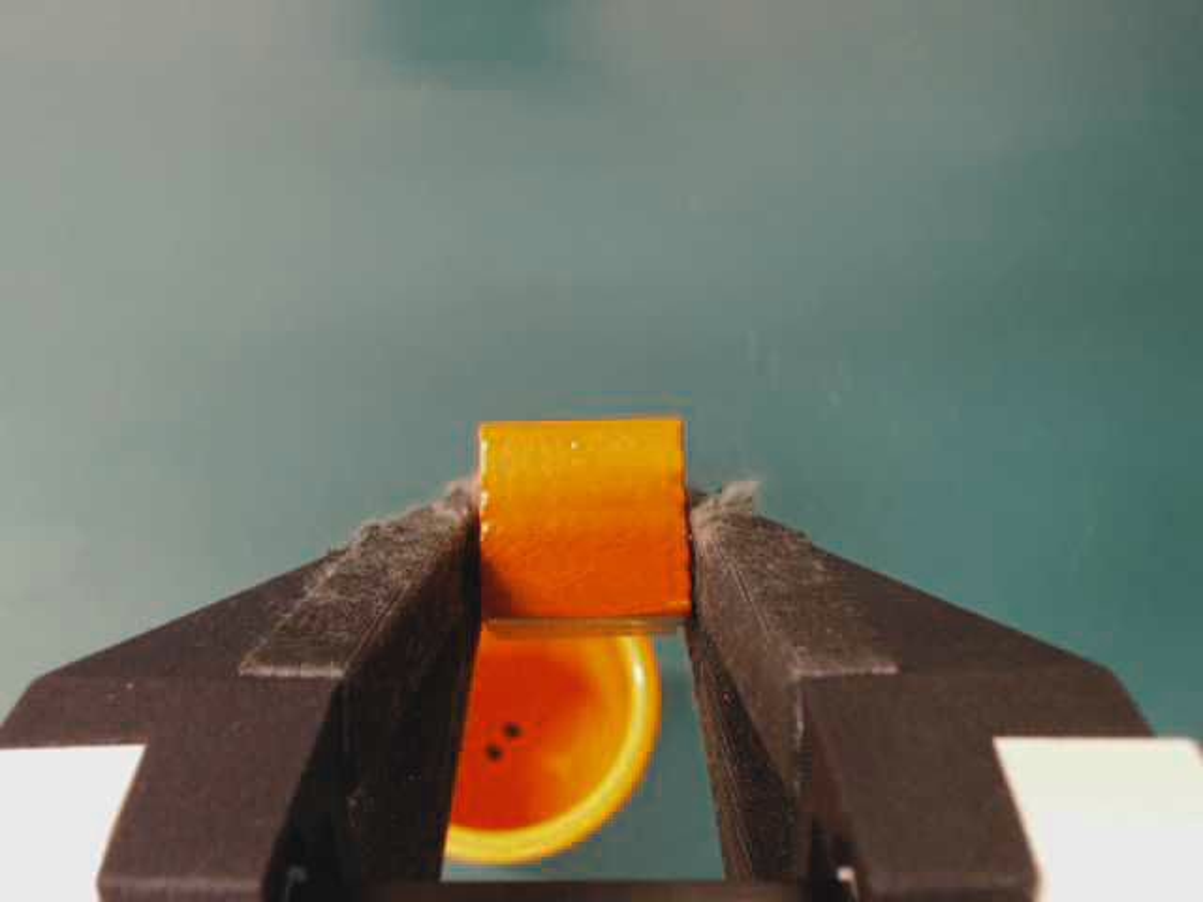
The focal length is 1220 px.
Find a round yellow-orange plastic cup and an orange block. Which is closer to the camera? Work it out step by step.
Round yellow-orange plastic cup: at (561, 728), depth ≈ 27.7 cm
Orange block: at (583, 498), depth ≈ 14.7 cm
Depths: 14.7 < 27.7
Closer: orange block
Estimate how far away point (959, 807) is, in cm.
7.4
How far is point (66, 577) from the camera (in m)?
0.29
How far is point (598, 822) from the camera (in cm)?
21.7
